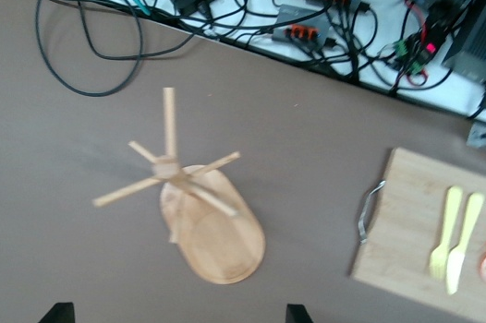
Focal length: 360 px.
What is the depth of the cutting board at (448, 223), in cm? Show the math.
True span: about 23.8 cm
Endpoints: (422, 302), (466, 170)
Span in pixels = sqrt((466 - 422)^2 + (302 - 170)^2) = 139 px
Distance from the camera = focal length * true span / span in pixels = 360 * 23.8 / 139 = 61.6 cm
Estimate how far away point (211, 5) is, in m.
0.67
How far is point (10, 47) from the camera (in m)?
0.67
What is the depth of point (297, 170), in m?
0.63
